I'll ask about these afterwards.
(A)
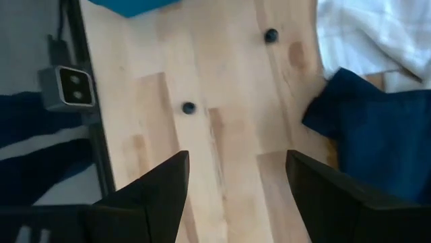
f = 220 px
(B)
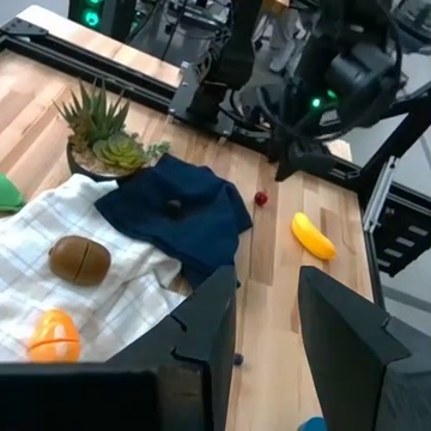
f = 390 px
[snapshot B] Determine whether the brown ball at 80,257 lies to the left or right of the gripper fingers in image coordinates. left
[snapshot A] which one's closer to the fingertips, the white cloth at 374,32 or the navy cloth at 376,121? the navy cloth
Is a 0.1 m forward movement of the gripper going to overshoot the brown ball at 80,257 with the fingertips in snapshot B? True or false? false
